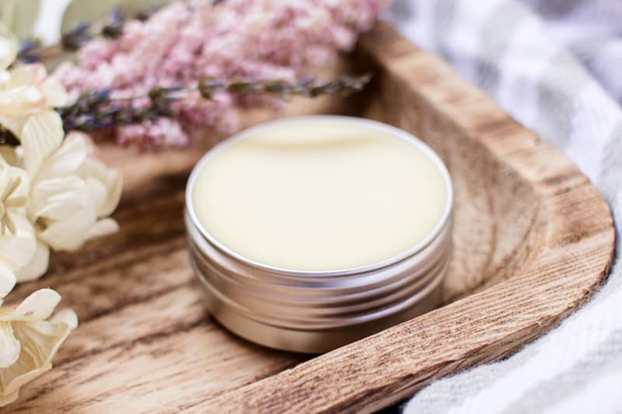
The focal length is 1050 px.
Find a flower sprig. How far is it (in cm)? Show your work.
Location: (162, 100)
Opposite edges: (61, 114), (369, 77)
Span in the image = √((369 − 61)² + (114 − 77)²) = 310 px
Real span ≈ 8.6 cm
Depth = focal length × real span ÷ span in the image = 1050 × 8.6 ÷ 310 = 29.1 cm
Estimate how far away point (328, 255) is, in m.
0.260
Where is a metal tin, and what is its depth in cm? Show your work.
Location: (318, 293)
Opposite edges: (201, 288), (446, 272)
Span in the image = √((446 − 201)² + (288 − 272)²) = 246 px
Real span ≈ 6.1 cm
Depth = focal length × real span ÷ span in the image = 1050 × 6.1 ÷ 246 = 26.0 cm
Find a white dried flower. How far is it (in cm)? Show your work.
Location: (66, 186)
Opposite edges: (41, 113), (86, 240)
Span in the image = √((86 − 41)² + (240 − 113)²) = 135 px
Real span ≈ 3.4 cm
Depth = focal length × real span ÷ span in the image = 1050 × 3.4 ÷ 135 = 26.4 cm
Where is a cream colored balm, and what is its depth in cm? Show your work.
Location: (320, 195)
Opposite edges: (192, 195), (449, 193)
Span in the image = √((449 − 192)² + (195 − 193)²) = 257 px
Real span ≈ 6.9 cm
Depth = focal length × real span ÷ span in the image = 1050 × 6.9 ÷ 257 = 28.2 cm
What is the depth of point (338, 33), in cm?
32.8
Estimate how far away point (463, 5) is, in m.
0.349
